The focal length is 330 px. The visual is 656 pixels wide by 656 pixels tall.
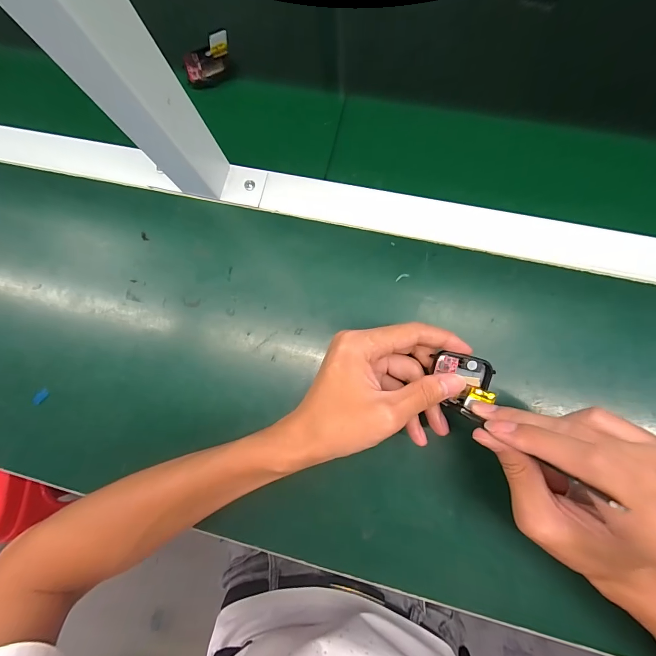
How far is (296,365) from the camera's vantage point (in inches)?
11.87

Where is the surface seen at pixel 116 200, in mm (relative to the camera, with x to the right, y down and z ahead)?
(-209, -126, 324)

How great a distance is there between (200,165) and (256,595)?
49.0 cm

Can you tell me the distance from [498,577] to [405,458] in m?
0.117

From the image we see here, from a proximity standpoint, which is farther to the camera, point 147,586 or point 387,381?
point 147,586

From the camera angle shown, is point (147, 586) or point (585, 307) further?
point (147, 586)

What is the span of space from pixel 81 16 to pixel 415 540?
40.1 cm

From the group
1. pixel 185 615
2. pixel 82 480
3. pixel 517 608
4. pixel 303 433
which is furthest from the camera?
pixel 185 615

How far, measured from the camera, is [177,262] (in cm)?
32.3

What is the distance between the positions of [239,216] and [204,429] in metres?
0.203

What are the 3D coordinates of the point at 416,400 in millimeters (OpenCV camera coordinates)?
(61, 50, 225)

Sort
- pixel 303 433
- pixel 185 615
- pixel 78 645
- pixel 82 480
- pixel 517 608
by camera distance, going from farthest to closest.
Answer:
pixel 185 615
pixel 78 645
pixel 82 480
pixel 517 608
pixel 303 433

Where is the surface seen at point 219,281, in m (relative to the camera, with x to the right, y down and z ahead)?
(-0.105, -0.045, 0.315)

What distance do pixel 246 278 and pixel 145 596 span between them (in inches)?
45.00

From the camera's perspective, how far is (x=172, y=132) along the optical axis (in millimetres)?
238

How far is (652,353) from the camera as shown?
0.900 feet

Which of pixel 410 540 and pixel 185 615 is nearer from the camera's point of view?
pixel 410 540

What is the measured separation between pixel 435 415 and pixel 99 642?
1.216 meters

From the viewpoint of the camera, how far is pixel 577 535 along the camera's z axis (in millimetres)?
188

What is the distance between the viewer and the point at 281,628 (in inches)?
14.58

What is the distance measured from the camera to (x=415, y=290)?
299 mm

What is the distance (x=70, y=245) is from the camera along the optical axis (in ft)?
1.057

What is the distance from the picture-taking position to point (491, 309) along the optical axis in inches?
11.34
